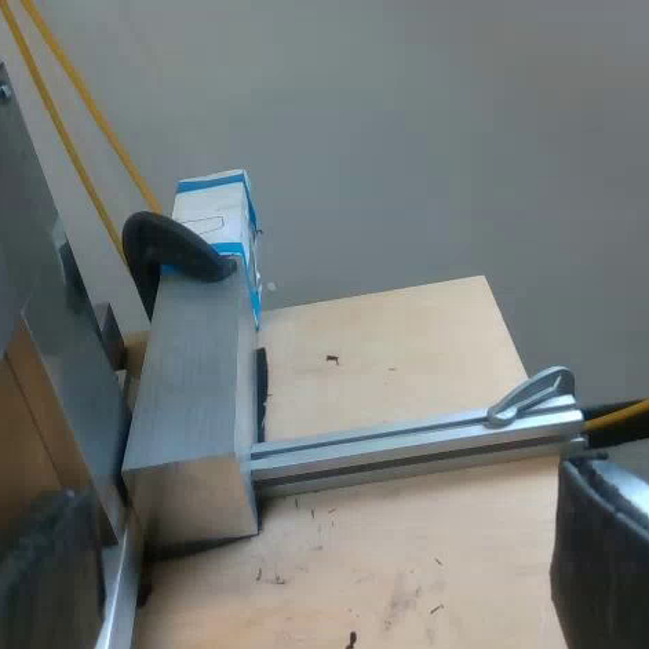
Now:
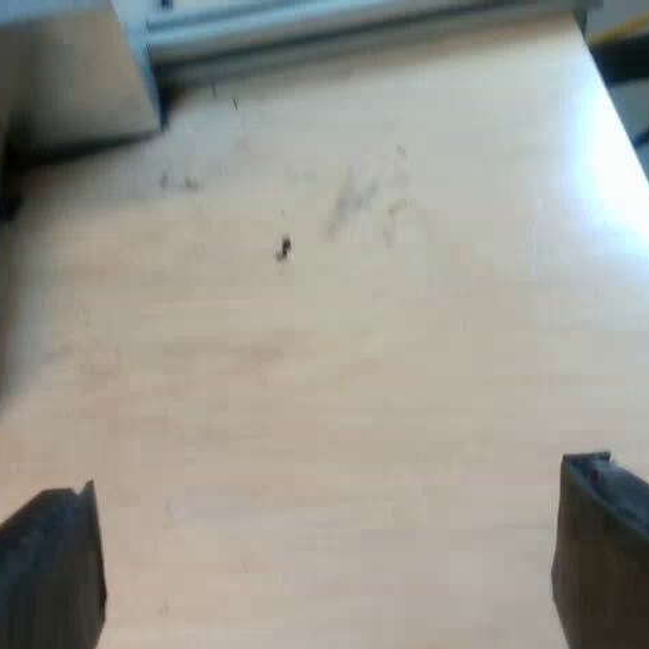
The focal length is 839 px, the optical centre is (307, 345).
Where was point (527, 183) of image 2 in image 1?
[534, 596]
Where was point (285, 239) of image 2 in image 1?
[352, 632]
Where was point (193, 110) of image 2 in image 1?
[281, 517]
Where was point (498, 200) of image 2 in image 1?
[512, 608]
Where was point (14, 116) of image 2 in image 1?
[150, 521]
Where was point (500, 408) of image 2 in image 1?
out of view
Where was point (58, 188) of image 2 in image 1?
[178, 578]
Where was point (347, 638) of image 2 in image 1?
out of view
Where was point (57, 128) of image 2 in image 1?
[182, 532]
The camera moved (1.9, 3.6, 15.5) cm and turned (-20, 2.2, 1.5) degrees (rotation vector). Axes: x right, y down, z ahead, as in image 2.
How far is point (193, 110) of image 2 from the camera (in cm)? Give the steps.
Same point in image 1: (281, 517)
Lens distortion: small
With the camera's turn undone = (281, 517) rotated by (20, -2.2, -1.5) degrees = (249, 222)
Shift in y = 222 - 110 = 112 px
Pixels from centre = 222 - 345 = -123 px
Depth = (focal length × move down - pixels from centre × move ahead) / shift = (839 × 3.6 - (-123) × 15.5) / 112 = (3020.4 - (-1906.5)) / 112 = 4926.9 / 112 = 44.0 cm
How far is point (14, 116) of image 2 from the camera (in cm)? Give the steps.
Same point in image 1: (150, 521)
Lens distortion: small
With the camera's turn undone = (150, 521) rotated by (20, -2.2, -1.5) degrees = (119, 229)
Shift in y = 229 - 116 = 113 px
Pixels from centre = 229 - 345 = -116 px
Depth = (focal length × move down - pixels from centre × move ahead) / shift = (839 × 3.6 - (-116) × 15.5) / 113 = (3020.4 - (-1798)) / 113 = 4818.4 / 113 = 42.6 cm
